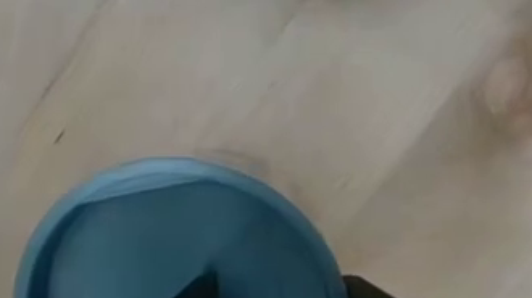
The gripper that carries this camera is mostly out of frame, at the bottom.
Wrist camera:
Q: How far are the pincers' tips from the upright can located at (123,264)?
A: 3.2 cm.
